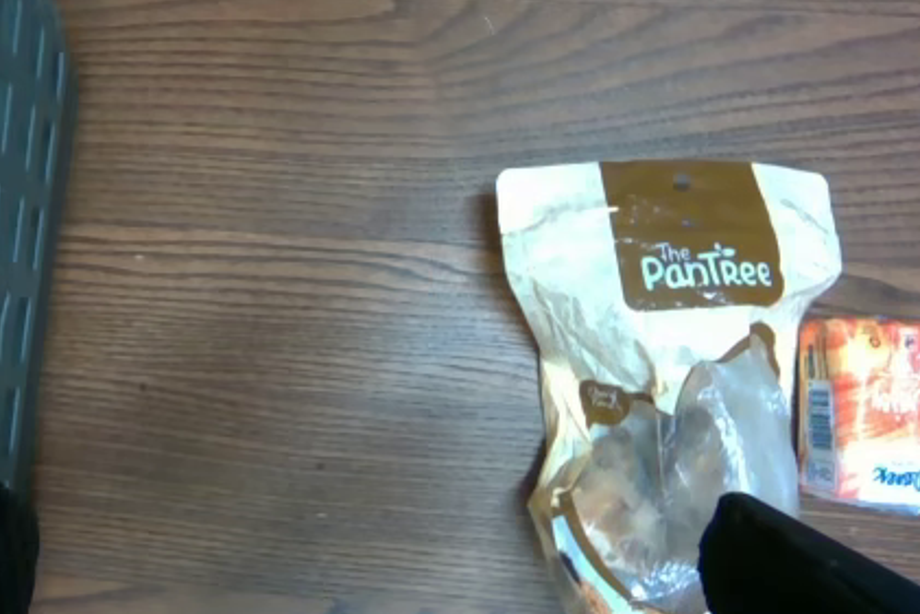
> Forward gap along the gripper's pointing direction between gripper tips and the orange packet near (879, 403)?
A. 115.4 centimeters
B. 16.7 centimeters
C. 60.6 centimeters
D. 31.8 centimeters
B
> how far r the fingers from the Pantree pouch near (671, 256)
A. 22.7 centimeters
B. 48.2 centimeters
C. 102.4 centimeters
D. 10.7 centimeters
A
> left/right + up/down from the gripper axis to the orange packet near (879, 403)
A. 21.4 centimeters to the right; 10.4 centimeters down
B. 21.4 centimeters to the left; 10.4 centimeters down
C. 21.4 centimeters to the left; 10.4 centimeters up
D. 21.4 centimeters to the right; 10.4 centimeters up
A
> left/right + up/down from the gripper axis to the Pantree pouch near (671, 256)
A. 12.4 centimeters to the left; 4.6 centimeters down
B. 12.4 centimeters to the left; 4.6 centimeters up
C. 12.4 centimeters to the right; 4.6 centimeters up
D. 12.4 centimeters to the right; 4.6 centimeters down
D
